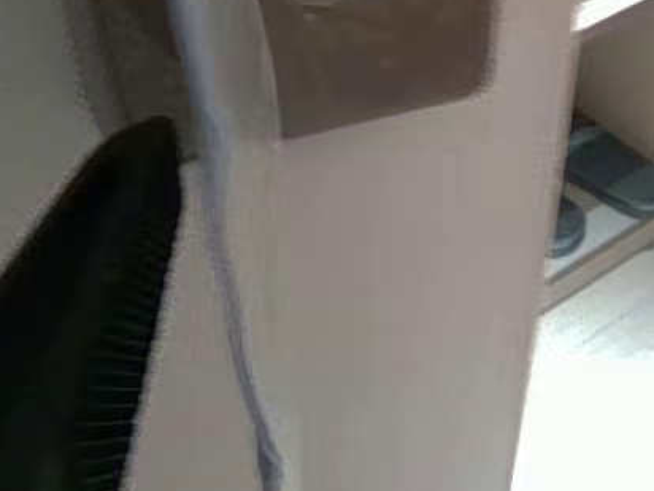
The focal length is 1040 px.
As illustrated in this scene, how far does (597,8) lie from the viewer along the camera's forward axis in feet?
3.22

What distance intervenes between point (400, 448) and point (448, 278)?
66 millimetres

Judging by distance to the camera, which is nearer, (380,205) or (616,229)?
(380,205)

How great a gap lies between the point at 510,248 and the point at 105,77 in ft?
0.40

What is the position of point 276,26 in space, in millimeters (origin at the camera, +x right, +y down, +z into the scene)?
(-8, -37, 174)

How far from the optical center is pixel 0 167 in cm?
19.0

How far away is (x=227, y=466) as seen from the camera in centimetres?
28.7

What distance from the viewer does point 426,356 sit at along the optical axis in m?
0.28

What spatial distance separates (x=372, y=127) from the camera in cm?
22.0

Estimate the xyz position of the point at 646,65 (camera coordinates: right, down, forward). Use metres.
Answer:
(0.390, -0.216, 1.226)

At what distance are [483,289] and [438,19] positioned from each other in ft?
0.34

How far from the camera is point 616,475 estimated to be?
1.12m

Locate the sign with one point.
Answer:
(200, 75)

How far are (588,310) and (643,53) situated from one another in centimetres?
32.3

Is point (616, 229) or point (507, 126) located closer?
point (507, 126)

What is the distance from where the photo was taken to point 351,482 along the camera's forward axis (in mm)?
305

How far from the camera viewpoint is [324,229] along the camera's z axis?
0.768 ft
